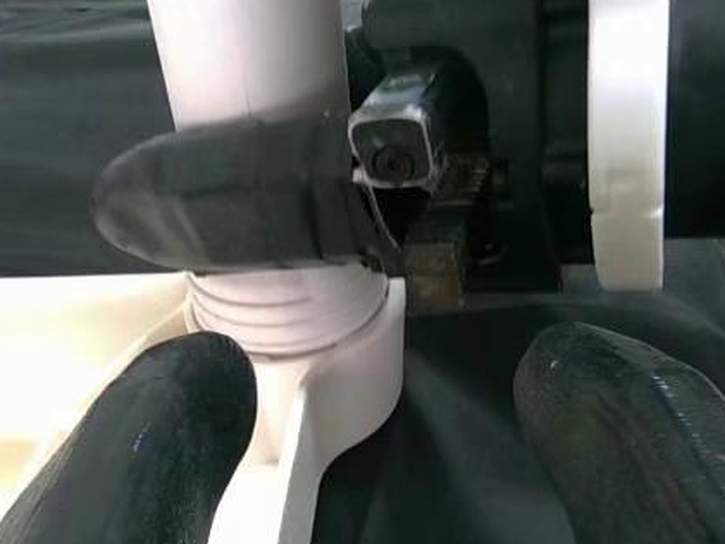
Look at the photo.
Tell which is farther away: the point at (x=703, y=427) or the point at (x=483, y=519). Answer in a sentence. In this photo, of the point at (x=703, y=427) and the point at (x=483, y=519), the more distant one is the point at (x=483, y=519).
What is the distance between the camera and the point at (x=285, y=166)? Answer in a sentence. Along the camera's viewing axis, the point at (x=285, y=166) is 12.4 centimetres out.
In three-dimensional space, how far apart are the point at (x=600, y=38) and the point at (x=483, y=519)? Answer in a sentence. A straight line from the point at (x=600, y=38) to the point at (x=483, y=519) would be 10.9 centimetres long.
